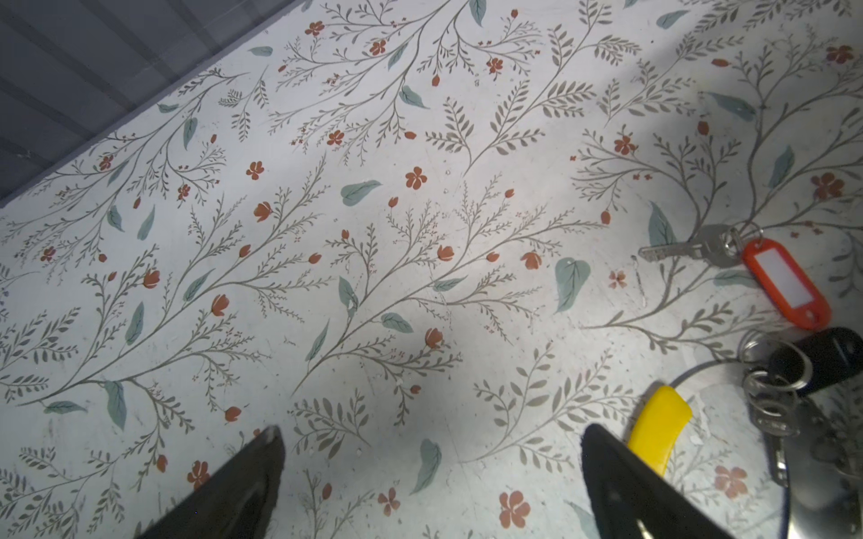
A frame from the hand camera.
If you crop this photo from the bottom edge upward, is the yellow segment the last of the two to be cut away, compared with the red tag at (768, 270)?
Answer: no
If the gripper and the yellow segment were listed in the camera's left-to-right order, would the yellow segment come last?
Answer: yes
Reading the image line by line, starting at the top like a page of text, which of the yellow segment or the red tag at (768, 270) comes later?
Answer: the yellow segment
